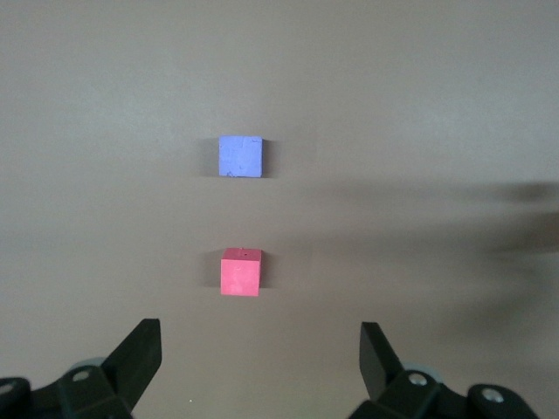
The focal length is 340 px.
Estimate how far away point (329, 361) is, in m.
0.625
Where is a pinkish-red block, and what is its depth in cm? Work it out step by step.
Location: (241, 262)
Edges: (239, 295), (242, 248)
Size in the image = sqrt((242 - 239)**2 + (295 - 248)**2) = 47 px
True size ~ 7.7 cm
Distance = focal length * true size / size in the image = 340 * 7.7 / 47 = 55.7 cm
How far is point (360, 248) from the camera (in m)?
0.586
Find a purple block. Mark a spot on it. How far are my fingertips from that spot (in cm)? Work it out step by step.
Where the fingertips would meet: pixel (261, 341), depth ~ 16.4 cm
Purple block: pixel (239, 152), depth ~ 49.6 cm
Ahead = object depth - fingertip depth = 49.6 - 16.4 = 33.2 cm
Right of the fingertips ~ -5.2 cm
Down from the fingertips ~ -15.1 cm
Total distance = sqrt(ahead**2 + right**2 + down**2) = sqrt(33.2**2 + (-5.2)**2 + (-15.1)**2) = 36.8 cm
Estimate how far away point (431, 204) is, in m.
0.574
